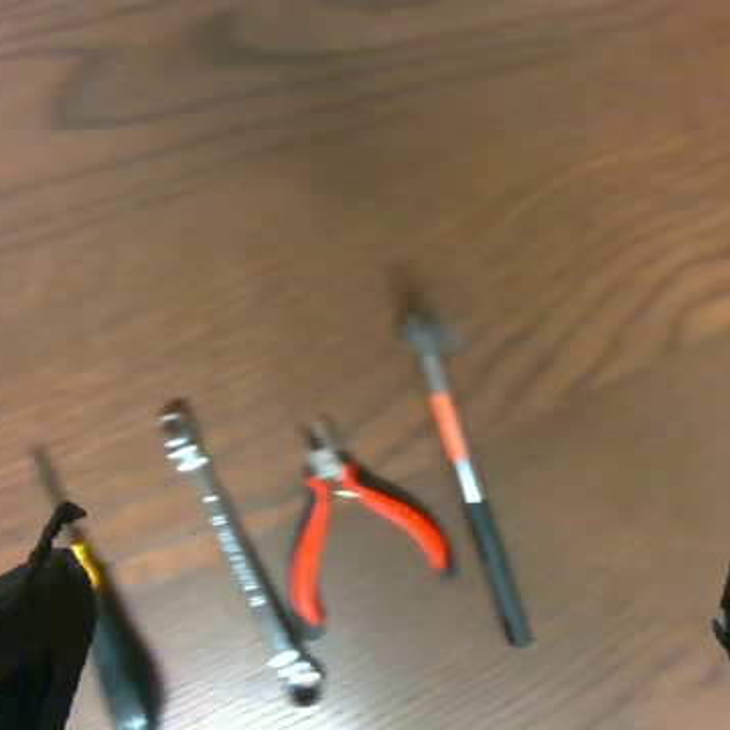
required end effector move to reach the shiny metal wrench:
5.5 cm left, 21.4 cm down and 17.1 cm forward
